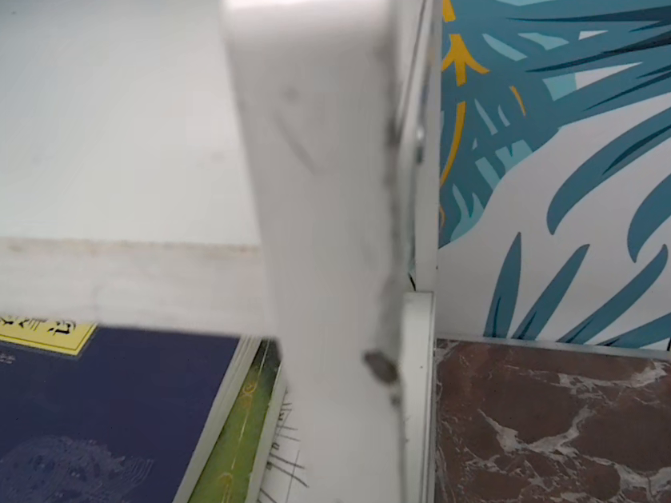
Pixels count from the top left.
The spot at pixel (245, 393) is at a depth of 8.9 inches.
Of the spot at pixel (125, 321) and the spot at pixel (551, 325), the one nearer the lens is the spot at pixel (125, 321).
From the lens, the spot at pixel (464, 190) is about 18.5 inches away.
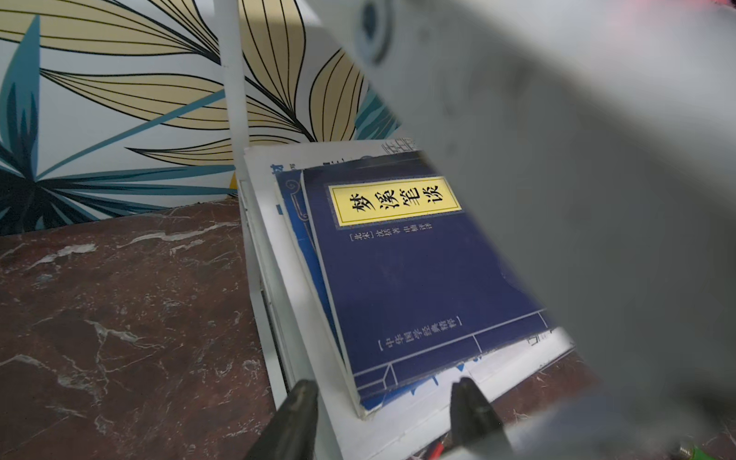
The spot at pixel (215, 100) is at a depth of 14.8 inches.
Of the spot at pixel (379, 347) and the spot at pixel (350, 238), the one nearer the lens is the spot at pixel (379, 347).
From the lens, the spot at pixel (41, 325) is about 12.5 inches away.
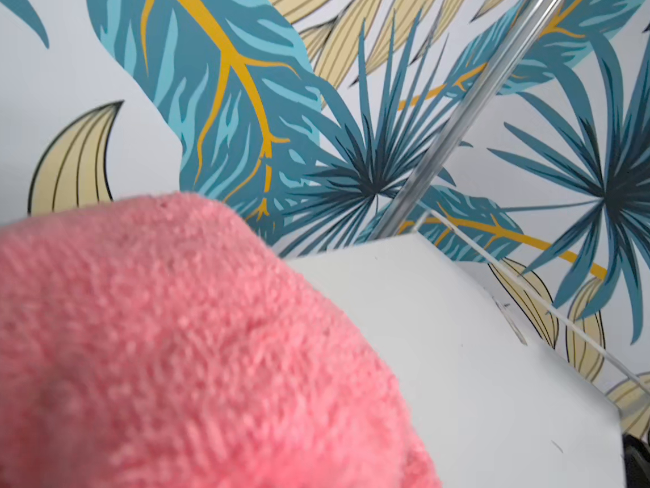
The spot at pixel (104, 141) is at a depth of 11.2 inches.
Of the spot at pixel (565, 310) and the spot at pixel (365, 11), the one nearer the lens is the spot at pixel (365, 11).
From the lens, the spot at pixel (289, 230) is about 23.5 inches away.
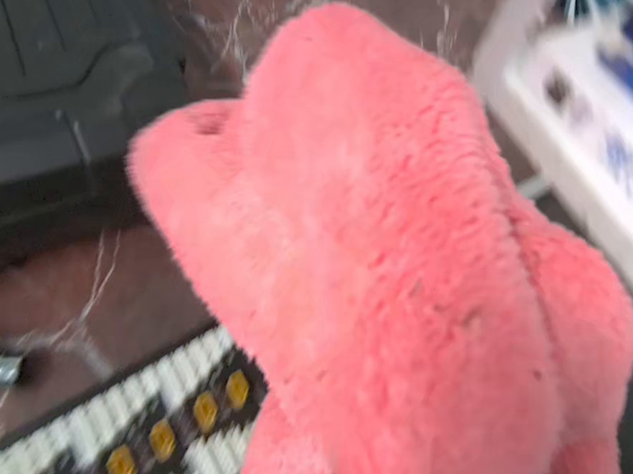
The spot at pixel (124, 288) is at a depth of 10.8 inches.
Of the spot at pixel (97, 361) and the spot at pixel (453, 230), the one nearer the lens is the spot at pixel (453, 230).
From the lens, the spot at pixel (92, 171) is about 9.1 inches away.
